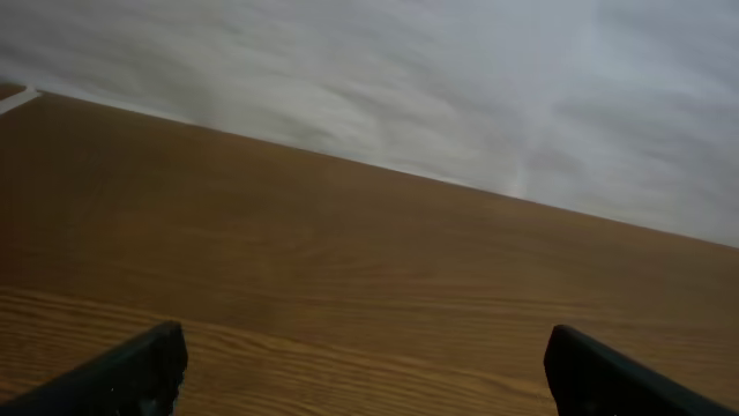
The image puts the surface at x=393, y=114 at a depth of 23.8 in.
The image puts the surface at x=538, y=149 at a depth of 24.4 in.
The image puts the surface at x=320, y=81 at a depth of 23.1 in.
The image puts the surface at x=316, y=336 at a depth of 12.2 in.
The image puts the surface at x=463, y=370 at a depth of 12.3 in.
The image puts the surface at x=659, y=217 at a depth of 26.4 in.
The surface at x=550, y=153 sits 24.5 in from the camera.
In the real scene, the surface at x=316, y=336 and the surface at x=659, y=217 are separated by 27.0 in, point to point.
